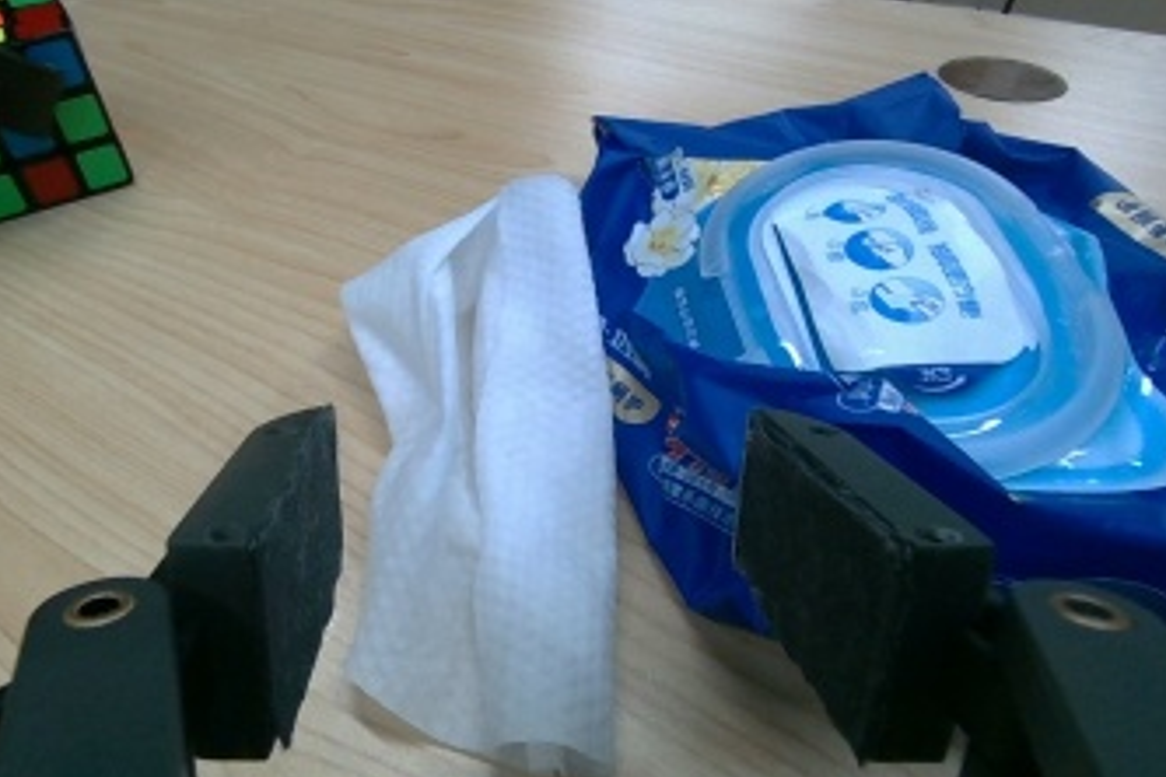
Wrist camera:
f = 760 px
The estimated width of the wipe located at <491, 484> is 2.0 inches.
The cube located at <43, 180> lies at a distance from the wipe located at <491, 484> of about 8.7 inches.
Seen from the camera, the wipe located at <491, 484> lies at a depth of 6.4 inches.
